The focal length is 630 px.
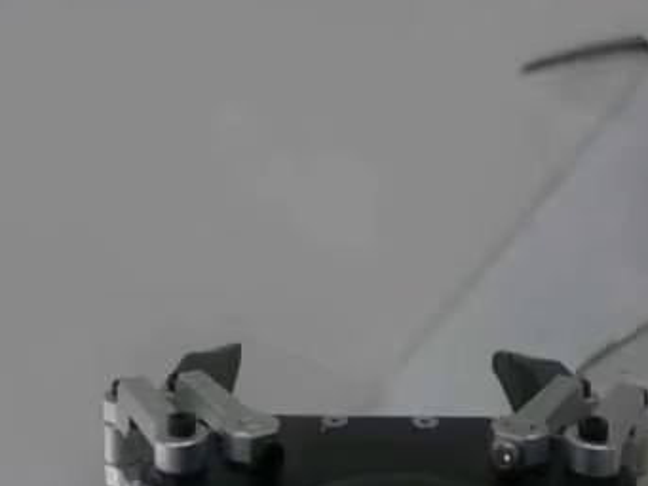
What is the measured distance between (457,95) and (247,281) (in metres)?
0.277

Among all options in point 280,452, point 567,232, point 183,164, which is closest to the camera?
point 280,452

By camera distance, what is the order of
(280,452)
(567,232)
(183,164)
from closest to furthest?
1. (280,452)
2. (567,232)
3. (183,164)

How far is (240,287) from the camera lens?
0.637 m

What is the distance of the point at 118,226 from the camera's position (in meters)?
0.618

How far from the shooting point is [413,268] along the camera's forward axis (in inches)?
25.12

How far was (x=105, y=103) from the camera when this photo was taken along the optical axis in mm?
591

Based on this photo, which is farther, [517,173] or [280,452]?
[517,173]

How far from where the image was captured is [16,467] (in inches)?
25.55

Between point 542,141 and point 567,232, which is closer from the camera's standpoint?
point 567,232

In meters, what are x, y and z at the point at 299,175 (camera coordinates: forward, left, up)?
(0.615, 0.024, 0.066)

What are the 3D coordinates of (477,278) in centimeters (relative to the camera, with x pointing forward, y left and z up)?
(64.4, -15.8, -3.6)

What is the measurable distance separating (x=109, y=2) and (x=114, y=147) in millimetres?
133

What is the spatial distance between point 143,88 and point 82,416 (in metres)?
0.337

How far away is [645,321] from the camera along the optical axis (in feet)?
1.292

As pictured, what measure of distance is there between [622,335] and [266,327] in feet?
1.144

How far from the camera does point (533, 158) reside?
0.619m

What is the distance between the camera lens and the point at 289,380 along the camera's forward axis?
2.156ft

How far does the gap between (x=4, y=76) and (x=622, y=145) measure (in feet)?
1.863

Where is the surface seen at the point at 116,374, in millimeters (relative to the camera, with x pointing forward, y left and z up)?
(646, 211, -134)

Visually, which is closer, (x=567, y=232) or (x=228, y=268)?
(x=567, y=232)

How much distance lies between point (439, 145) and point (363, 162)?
0.252 feet

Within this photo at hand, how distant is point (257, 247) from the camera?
628 millimetres
